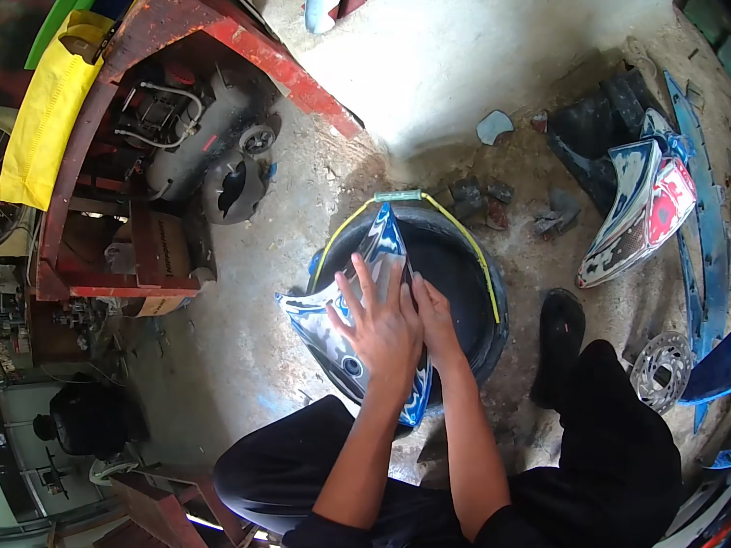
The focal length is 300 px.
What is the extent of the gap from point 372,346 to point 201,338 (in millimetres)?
943

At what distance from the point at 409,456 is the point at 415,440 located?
5.8 centimetres

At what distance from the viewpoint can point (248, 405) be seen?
0.928 metres

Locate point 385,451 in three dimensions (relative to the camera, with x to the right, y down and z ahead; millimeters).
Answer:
(26, 210, 306)

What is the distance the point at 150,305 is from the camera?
803mm

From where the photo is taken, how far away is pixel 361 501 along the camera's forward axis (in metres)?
0.270

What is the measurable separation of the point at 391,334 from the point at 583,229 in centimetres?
52.3

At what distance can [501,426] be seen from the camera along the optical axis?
59.9 centimetres

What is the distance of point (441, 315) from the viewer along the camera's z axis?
0.395 metres

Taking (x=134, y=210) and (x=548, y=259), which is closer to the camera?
(x=548, y=259)

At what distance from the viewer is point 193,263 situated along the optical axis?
3.262 feet

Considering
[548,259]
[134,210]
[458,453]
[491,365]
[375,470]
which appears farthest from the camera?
[134,210]

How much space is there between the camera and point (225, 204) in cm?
93.3

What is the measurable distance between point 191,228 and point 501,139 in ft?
3.536

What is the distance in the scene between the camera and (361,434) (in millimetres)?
317

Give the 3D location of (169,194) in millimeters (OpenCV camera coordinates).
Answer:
(-653, -273, 808)

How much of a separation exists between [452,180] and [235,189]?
2.344 feet

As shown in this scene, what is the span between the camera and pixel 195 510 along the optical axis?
1.075m

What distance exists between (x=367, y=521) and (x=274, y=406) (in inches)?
27.79

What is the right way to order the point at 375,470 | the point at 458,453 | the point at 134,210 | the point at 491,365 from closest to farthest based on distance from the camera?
the point at 375,470, the point at 458,453, the point at 491,365, the point at 134,210

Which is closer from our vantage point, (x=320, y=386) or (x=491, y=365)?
(x=491, y=365)

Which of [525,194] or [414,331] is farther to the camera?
[525,194]

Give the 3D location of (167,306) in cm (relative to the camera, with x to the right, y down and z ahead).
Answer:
(-70.8, 11.4, 88.5)
